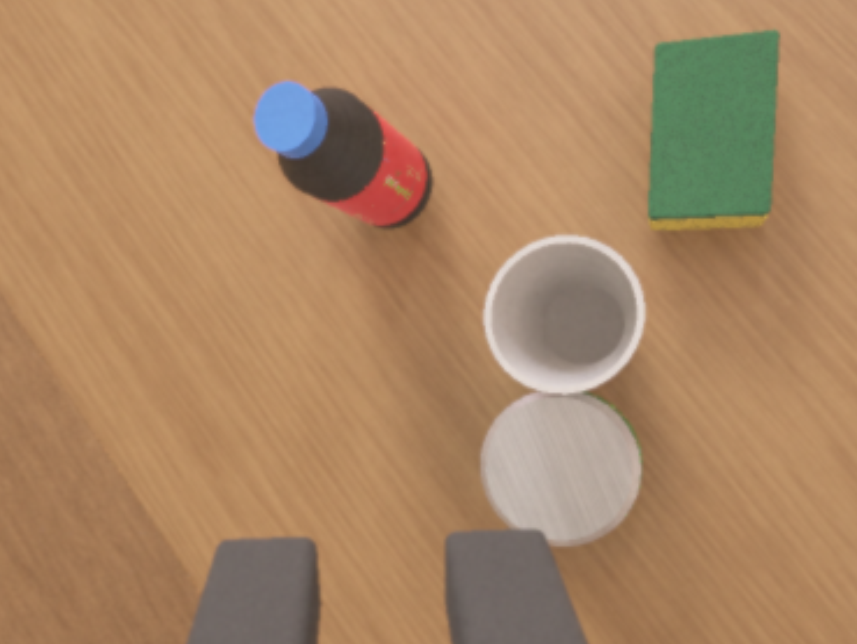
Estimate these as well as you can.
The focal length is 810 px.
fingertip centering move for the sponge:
Right: 169 mm / up: 25 mm
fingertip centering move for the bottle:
Left: 11 mm / up: 15 mm
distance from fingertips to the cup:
396 mm
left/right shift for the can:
Right: 104 mm
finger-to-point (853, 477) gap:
413 mm
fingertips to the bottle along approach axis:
328 mm
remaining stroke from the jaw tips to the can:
317 mm
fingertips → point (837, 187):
424 mm
